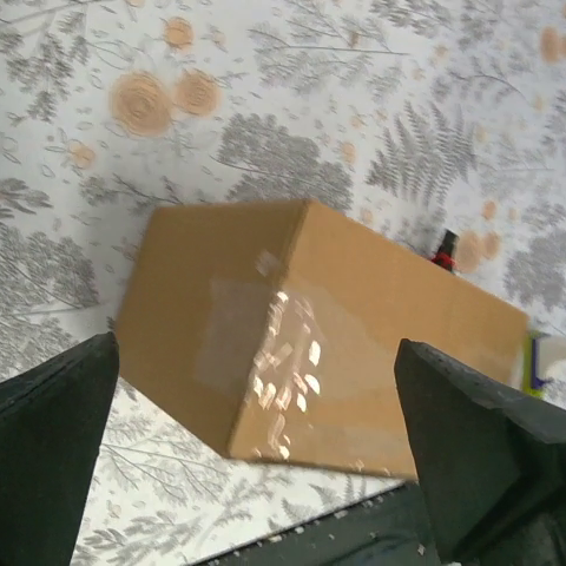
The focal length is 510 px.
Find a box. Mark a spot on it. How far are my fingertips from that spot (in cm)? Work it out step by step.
Where the fingertips would meet: at (256, 352), depth ≈ 14.9 cm
Box: at (277, 300), depth ≈ 20.8 cm
Forward = object depth − fingertip depth = 20.8 − 14.9 = 5.9 cm
Right of the fingertips ≈ 0.8 cm
Down from the fingertips ≈ -1.4 cm
Total distance = √(forward² + right² + down²) = √(5.9² + 0.8² + (-1.4)²) = 6.1 cm
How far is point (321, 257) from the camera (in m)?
0.22
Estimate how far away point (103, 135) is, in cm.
31.5
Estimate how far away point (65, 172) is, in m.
0.30
